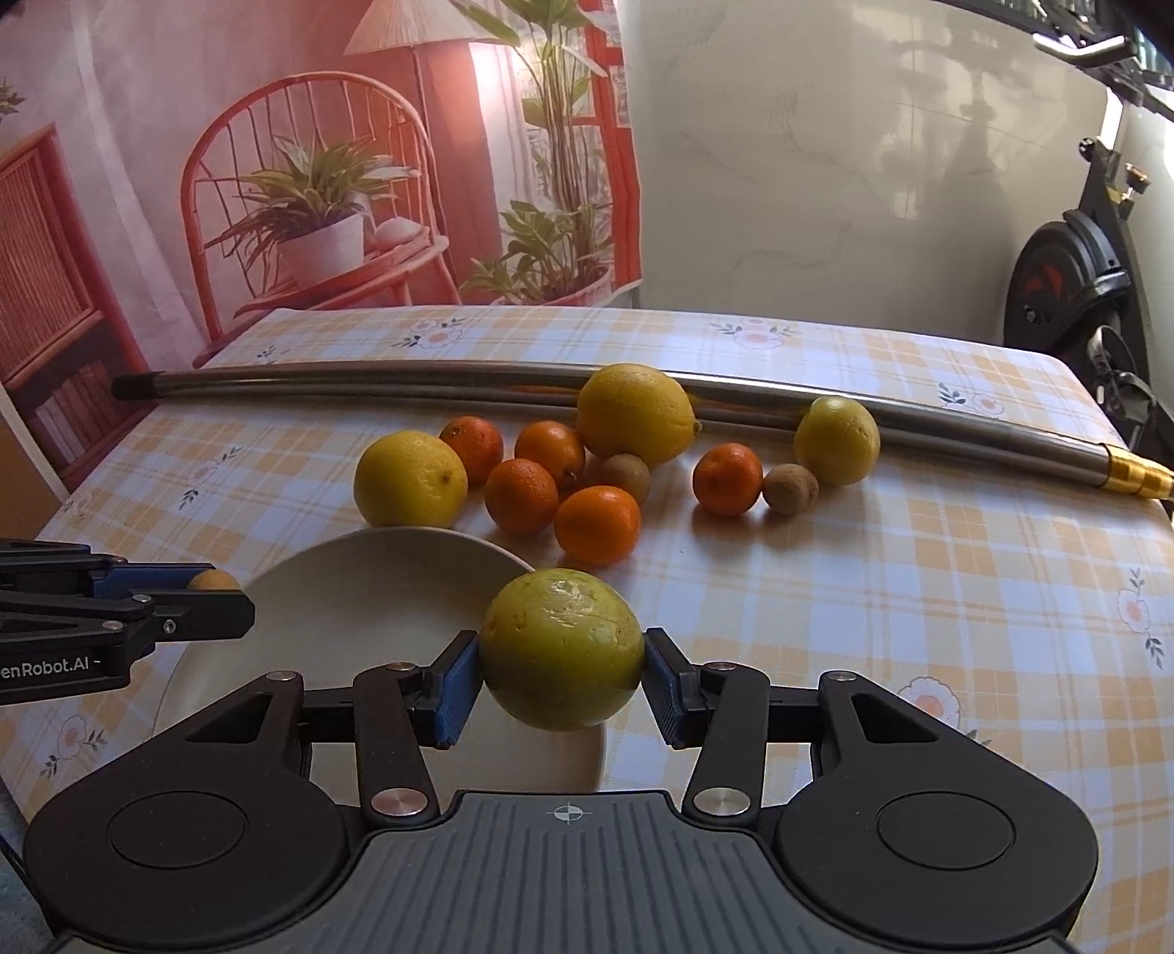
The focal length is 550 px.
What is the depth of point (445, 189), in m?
0.781
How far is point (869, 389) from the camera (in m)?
0.331
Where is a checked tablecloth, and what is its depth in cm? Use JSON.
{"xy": [918, 588], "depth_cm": 21.6}
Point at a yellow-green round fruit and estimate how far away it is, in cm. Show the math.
Location: (563, 650)
Edges: (478, 649), (644, 649)
Apparent span = 644 - 478 = 166 px
Real span ~ 3.9 cm
Depth = focal length * real span / apparent span = 550 * 3.9 / 166 = 12.9 cm
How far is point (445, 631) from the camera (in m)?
0.233
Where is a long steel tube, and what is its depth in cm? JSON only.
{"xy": [734, 400], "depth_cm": 29.9}
